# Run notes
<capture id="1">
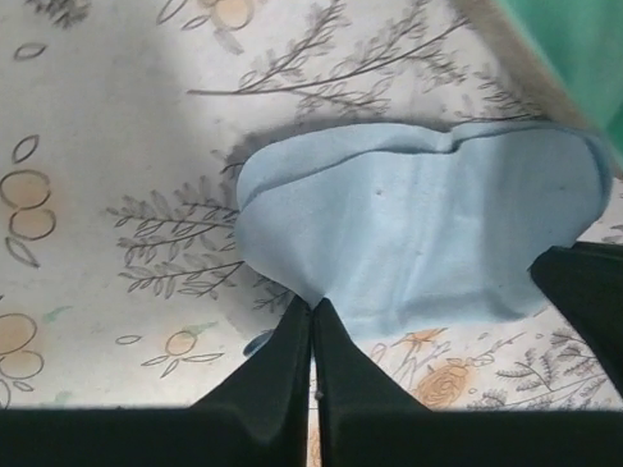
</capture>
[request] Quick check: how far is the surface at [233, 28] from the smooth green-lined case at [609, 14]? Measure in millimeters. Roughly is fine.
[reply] About 120 millimeters
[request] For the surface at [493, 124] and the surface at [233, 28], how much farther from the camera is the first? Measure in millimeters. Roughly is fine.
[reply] About 45 millimeters
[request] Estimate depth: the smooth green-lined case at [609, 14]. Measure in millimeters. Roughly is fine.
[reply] About 166 millimeters
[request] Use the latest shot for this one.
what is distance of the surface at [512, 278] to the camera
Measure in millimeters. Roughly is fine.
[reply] About 184 millimeters
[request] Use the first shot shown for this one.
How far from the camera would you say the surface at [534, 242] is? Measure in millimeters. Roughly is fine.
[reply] About 175 millimeters
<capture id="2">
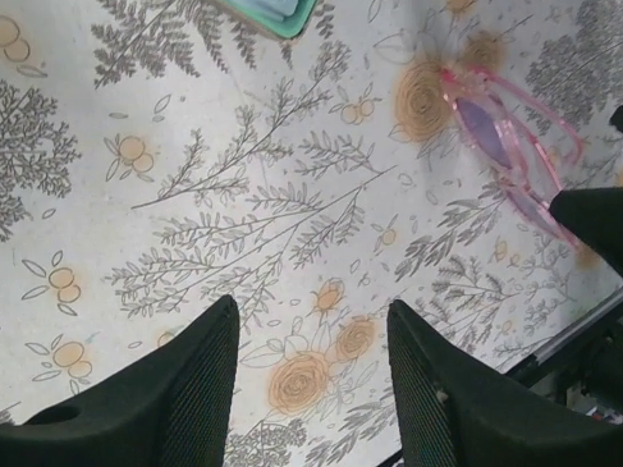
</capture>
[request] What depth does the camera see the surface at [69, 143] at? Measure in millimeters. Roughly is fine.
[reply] About 212 millimeters
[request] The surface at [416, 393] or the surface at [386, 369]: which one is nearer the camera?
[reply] The surface at [416, 393]
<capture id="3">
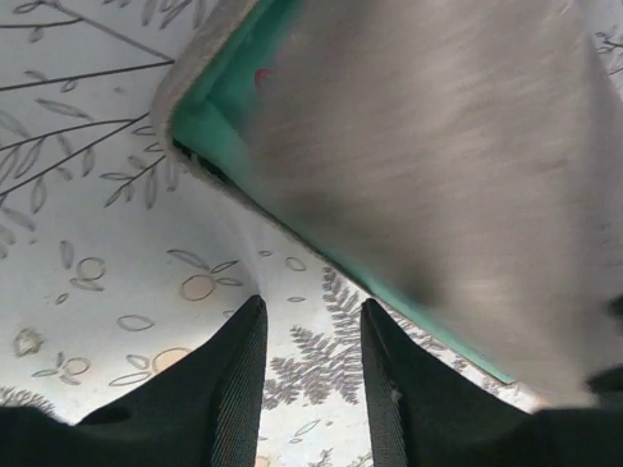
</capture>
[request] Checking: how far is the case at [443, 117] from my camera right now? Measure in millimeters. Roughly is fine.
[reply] About 121 millimeters
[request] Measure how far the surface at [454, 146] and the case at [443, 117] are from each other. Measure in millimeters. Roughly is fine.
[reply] About 7 millimeters
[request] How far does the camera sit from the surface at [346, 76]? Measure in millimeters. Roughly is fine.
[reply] About 115 millimeters
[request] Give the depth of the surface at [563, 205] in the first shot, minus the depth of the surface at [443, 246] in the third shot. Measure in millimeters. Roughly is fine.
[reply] 35 millimeters
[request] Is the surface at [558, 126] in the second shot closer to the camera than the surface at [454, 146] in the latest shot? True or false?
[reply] False
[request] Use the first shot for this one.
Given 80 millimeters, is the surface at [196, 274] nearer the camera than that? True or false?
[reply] False
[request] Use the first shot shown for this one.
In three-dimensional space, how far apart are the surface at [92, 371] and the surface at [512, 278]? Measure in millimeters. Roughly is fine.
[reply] About 133 millimeters
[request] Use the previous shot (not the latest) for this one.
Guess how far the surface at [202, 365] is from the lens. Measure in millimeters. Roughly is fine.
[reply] About 99 millimeters
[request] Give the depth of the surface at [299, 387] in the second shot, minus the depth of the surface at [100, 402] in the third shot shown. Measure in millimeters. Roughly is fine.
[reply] 171 millimeters
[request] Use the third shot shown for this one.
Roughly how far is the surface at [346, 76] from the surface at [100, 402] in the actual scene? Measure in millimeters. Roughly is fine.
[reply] About 105 millimeters
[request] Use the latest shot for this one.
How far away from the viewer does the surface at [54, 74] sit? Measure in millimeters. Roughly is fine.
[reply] About 104 millimeters
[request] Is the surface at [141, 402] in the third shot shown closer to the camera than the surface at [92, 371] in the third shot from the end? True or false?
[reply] True
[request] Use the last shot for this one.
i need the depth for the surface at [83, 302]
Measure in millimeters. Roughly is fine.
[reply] About 130 millimeters
